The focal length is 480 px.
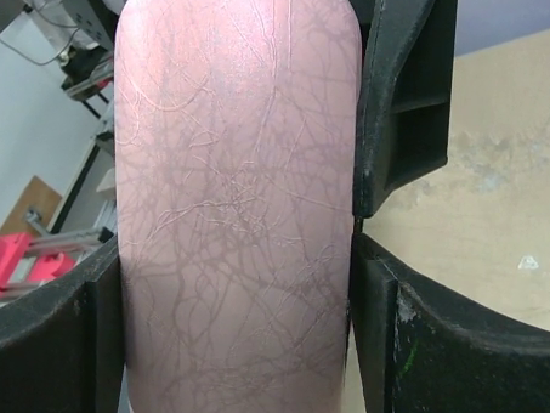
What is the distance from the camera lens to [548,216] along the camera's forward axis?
19.39 inches

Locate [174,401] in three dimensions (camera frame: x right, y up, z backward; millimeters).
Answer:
(-23, -44, -107)

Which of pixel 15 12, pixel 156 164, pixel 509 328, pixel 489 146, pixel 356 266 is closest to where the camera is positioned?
pixel 509 328

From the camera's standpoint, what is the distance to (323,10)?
0.339ft

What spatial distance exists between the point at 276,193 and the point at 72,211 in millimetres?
3311

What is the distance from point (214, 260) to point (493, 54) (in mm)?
674

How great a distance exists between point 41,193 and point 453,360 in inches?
131.64

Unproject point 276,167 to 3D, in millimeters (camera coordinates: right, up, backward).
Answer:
(0, 8, -100)

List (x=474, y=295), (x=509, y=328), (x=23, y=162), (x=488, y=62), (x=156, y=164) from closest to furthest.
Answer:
(x=509, y=328)
(x=156, y=164)
(x=474, y=295)
(x=488, y=62)
(x=23, y=162)

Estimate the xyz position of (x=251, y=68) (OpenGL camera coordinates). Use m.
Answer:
(-0.005, 0.028, -0.097)

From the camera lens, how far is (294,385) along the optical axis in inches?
4.29

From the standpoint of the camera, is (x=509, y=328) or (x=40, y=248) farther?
(x=40, y=248)

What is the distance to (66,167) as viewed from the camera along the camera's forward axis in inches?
125.48

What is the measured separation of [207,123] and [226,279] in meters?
0.033

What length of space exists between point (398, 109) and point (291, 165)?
0.206 ft

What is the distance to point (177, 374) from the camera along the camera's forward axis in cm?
10.7

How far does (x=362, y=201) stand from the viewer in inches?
4.59

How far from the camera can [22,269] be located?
1.075 metres

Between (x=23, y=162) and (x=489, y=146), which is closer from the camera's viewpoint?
(x=489, y=146)

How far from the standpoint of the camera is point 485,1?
0.643 metres

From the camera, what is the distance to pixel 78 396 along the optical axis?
9.0 cm

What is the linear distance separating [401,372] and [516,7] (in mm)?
687

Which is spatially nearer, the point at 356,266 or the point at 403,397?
the point at 403,397
